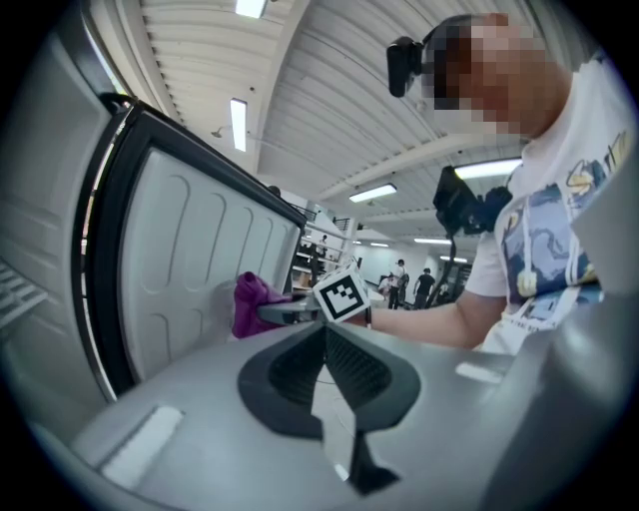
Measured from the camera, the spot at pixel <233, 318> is 0.25 meters away.
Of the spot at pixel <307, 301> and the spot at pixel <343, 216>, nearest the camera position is the spot at pixel <307, 301>.
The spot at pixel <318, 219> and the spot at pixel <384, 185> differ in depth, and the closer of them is the spot at pixel <384, 185>.
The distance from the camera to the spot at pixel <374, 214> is 4.17 meters.
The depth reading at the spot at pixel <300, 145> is 2.27 meters.
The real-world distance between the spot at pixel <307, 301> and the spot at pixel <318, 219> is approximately 4.22 meters.
